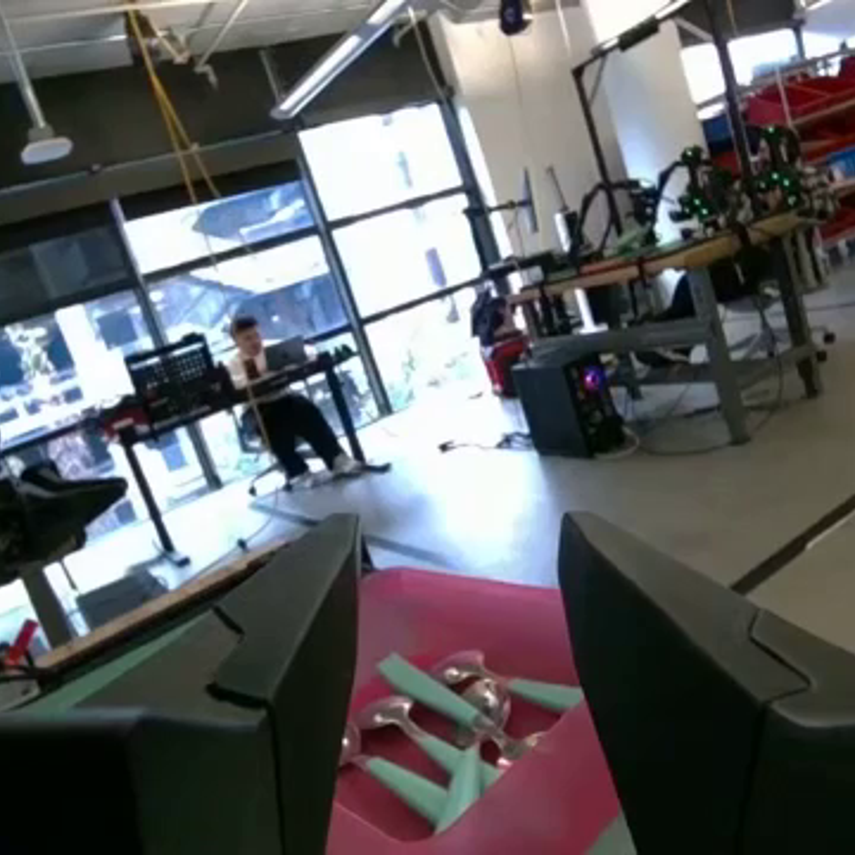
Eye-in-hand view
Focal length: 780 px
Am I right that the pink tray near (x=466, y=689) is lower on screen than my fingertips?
Yes.

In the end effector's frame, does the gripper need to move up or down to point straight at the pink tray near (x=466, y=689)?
In the gripper frame, pointing straight at the pink tray near (x=466, y=689) requires the gripper to move down.

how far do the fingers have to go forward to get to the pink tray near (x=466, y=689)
The approach-axis offset between the TCP and the pink tray near (x=466, y=689) is 11.4 inches.

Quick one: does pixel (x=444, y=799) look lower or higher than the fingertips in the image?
Pixel (x=444, y=799) is lower in the image.

